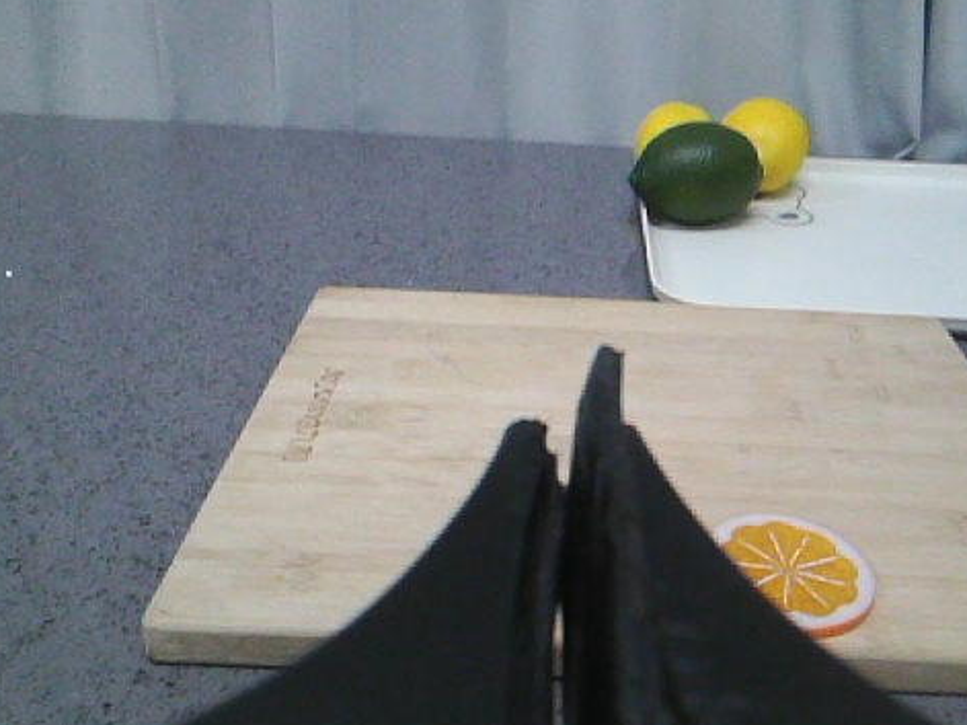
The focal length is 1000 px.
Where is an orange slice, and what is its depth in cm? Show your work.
Pixel: (816, 578)
Opposite edges: (752, 514), (859, 621)
Apparent size = sqrt((859 - 752)^2 + (621 - 514)^2) = 151 px
Real size: about 5.6 cm
Depth = focal length * real size / apparent size = 1000 * 5.6 / 151 = 37.1 cm
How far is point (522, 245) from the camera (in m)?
0.647
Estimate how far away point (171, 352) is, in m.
0.499
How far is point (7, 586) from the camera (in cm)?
34.8
